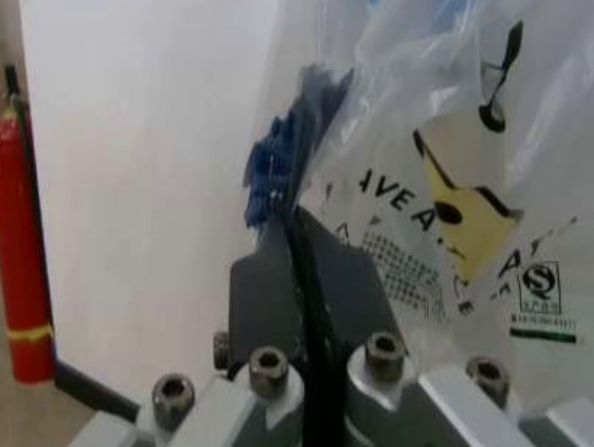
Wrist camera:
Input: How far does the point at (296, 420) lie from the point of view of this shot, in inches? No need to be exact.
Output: 3in
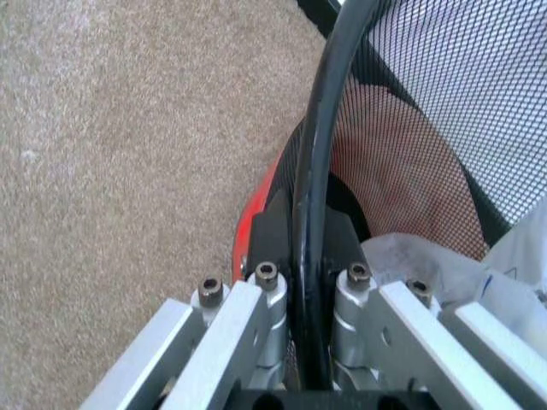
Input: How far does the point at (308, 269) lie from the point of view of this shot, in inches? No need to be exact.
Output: 4in
